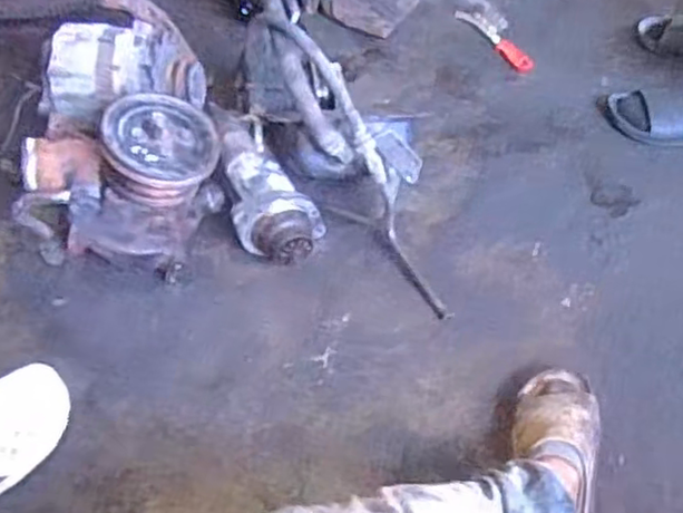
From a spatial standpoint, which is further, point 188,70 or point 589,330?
point 188,70

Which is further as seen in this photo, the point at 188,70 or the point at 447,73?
the point at 447,73

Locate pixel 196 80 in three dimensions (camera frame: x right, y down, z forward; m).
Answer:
(-0.227, -0.285, 1.220)

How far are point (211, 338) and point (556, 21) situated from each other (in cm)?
104.3

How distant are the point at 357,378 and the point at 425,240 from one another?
0.872ft

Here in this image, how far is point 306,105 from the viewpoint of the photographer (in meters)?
1.026

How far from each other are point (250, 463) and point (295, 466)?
5.7cm

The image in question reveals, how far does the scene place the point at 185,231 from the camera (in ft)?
3.576

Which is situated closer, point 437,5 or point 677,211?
point 677,211

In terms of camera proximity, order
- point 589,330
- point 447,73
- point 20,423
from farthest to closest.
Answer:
point 447,73 → point 589,330 → point 20,423

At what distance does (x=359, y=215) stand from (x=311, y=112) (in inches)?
8.38

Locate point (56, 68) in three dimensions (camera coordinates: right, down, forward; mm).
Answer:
(-421, -284, 1163)

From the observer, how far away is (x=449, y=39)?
1.467m

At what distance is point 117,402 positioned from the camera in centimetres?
99.8

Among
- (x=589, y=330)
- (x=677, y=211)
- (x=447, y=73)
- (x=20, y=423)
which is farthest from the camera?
(x=447, y=73)

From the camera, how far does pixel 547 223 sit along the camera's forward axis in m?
1.182

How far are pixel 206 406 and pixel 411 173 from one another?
43.2cm

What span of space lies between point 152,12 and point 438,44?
1.861 feet

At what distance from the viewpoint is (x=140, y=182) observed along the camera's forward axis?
3.149ft

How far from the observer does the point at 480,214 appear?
3.927ft

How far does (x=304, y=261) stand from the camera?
1.104 metres

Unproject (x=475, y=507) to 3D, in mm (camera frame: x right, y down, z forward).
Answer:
(128, 236, 676)

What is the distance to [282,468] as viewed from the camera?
93.5 cm
